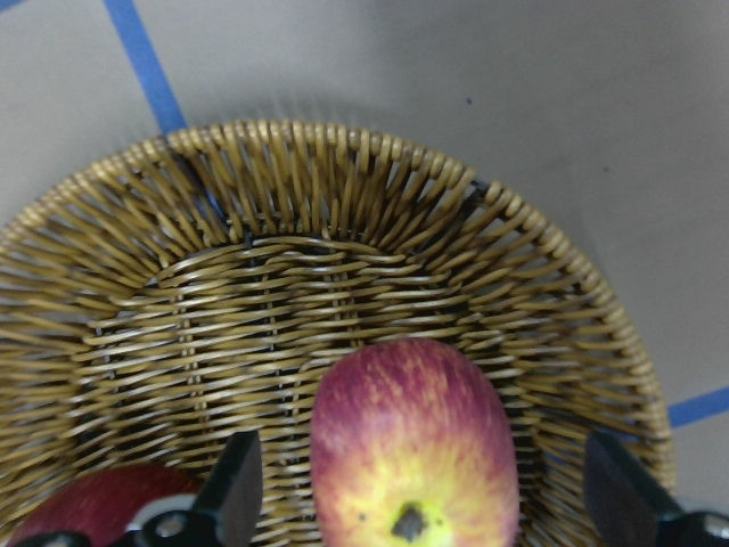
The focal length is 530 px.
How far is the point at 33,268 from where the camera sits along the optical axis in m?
0.179

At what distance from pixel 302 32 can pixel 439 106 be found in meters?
0.056

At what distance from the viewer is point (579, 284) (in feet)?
0.549

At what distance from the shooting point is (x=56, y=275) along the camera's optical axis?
0.184 metres

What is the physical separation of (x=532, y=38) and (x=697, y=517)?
0.158 m

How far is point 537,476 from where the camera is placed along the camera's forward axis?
0.703ft

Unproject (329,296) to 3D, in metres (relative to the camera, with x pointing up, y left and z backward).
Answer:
(-0.009, 0.017, -0.202)

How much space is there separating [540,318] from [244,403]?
4.72 inches

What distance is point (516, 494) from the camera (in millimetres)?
163

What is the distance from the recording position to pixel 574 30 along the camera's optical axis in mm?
189

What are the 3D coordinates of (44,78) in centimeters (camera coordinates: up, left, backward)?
(7.3, 12.4, -19.8)

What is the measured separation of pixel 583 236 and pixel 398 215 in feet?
0.244

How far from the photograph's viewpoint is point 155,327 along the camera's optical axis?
0.210 metres

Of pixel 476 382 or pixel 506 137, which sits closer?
pixel 476 382

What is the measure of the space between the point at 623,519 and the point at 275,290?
0.137 meters

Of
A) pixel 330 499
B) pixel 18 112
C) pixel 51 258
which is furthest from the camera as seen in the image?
pixel 18 112

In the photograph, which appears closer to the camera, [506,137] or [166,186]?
[166,186]

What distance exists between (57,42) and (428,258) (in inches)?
6.25

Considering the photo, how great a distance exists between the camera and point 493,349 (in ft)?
0.674

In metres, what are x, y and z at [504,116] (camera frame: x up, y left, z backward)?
(0.057, -0.048, -0.195)

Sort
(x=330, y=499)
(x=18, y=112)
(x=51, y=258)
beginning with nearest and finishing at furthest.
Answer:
1. (x=330, y=499)
2. (x=51, y=258)
3. (x=18, y=112)

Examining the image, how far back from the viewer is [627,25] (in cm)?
18.8

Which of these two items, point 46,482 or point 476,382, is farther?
point 46,482
